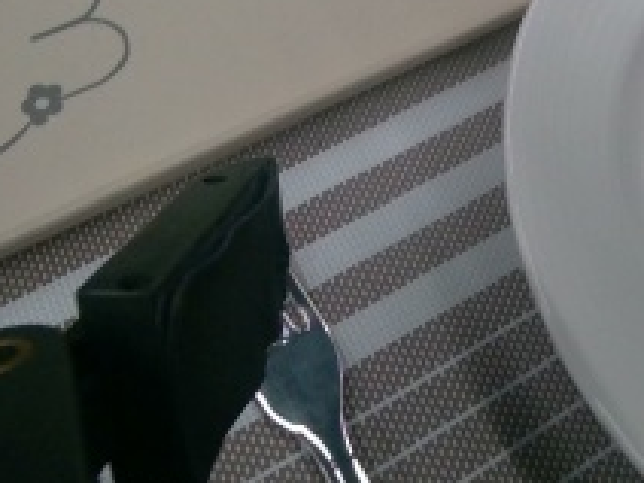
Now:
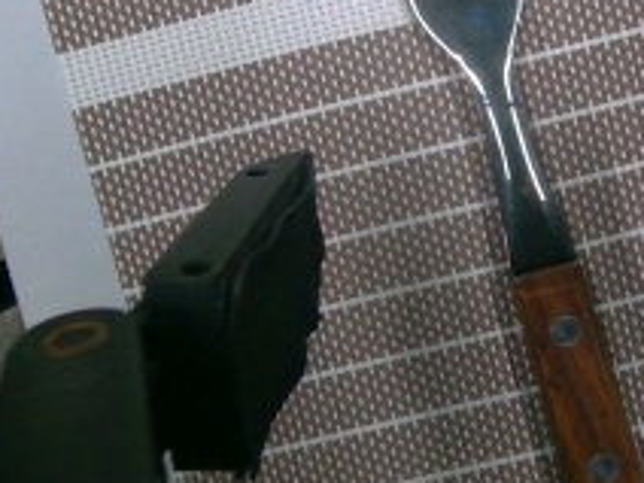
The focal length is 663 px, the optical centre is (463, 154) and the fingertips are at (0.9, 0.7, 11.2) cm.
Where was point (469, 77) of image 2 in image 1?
[315, 445]
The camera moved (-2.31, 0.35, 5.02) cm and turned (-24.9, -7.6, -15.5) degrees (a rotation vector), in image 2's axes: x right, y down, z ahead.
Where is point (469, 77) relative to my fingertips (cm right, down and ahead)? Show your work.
Same point in image 1: (315, 445)
Lens distortion: small
With the camera's turn undone = (315, 445) rotated by (24.9, 7.6, 15.5) degrees = (385, 107)
Parallax in x = 385 − 469 = -84 px
Pixels from centre = 385 − 463 = -78 px
Depth = (focal length × move right − pixels from centre × move ahead) ÷ parallax = (663 × (-2.31) − (-78) × 5.02) ÷ (-84) = (-1531.53 − (-391.56)) ÷ (-84) = -1139.97 ÷ (-84) = 13.6 cm
Right of the camera = (x − centre x) × depth ÷ focal length = (469 − 463) × 13.6 ÷ 663 = 0.1 cm
Down from the camera = (y − centre y) × depth ÷ focal length = (77 − 154) × 13.6 ÷ 663 = -1.6 cm
From the fingertips = (right, down, depth) − fingertips = (0.1, -1.6, 13.6) − (0.9, 0.7, 11.2) = (-0.8, -2.3, 2.4) cm
Between the fingers? no
